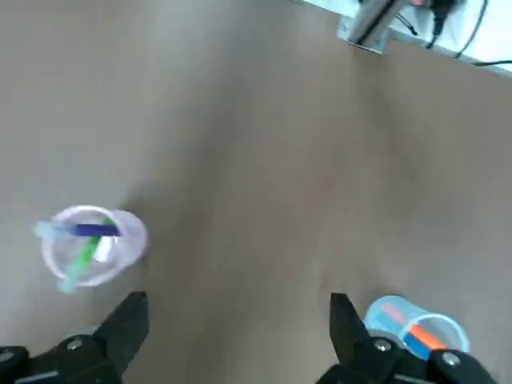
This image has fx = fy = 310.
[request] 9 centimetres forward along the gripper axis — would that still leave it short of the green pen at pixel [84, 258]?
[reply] yes
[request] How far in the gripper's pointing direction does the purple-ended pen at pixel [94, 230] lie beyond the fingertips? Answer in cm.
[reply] 21.1
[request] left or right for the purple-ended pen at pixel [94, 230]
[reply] left
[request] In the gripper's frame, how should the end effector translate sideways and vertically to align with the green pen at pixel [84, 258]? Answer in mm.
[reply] 192 left, 45 down
